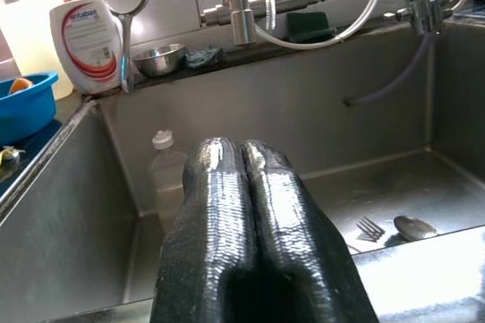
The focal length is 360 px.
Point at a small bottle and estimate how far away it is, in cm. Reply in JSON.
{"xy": [166, 167], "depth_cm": 51.7}
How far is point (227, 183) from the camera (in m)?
0.071
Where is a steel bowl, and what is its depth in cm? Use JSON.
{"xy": [158, 62], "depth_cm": 53.2}
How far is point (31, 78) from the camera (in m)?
0.485
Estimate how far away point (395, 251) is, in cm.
14.7
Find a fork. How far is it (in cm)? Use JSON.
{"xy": [369, 227], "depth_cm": 49.4}
